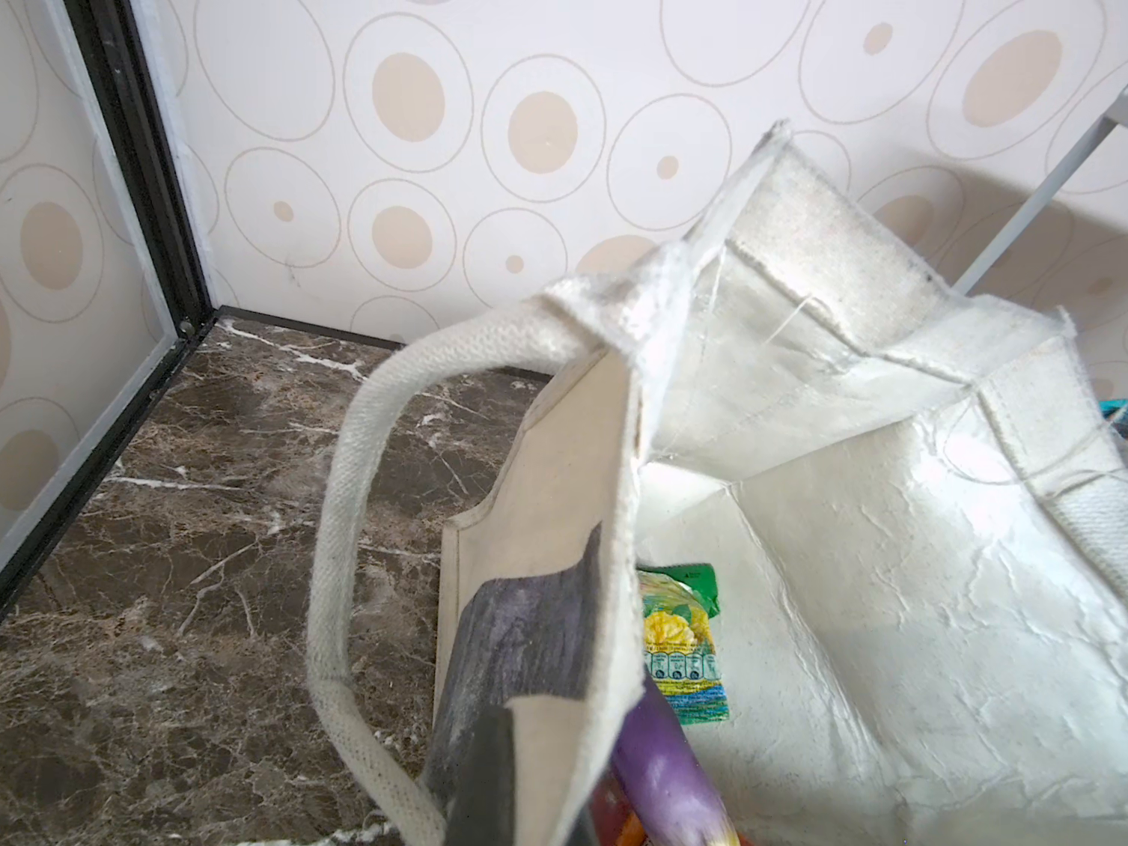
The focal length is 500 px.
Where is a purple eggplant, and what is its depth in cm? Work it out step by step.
Pixel: (668, 787)
Edges: (639, 819), (710, 781)
Size in the image = sqrt((710 - 639)**2 + (819 - 781)**2) = 81 px
Physical size ~ 3.1 cm
Distance = focal length * physical size / size in the image = 500 * 3.1 / 81 = 19.1 cm
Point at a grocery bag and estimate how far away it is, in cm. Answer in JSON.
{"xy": [814, 422], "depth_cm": 22.7}
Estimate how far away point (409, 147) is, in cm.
43.3
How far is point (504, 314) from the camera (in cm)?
9.0
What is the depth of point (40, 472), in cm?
39.8
